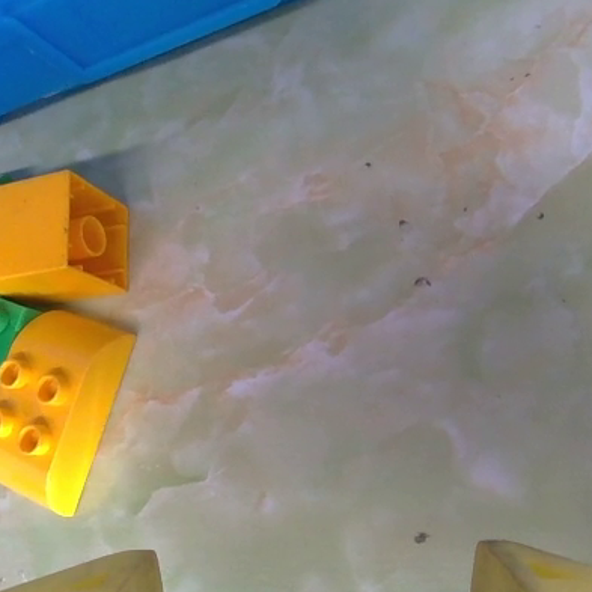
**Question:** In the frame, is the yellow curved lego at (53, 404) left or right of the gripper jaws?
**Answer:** left

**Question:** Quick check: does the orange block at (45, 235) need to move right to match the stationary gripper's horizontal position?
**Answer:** yes

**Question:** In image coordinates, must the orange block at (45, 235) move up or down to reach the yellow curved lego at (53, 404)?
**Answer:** down

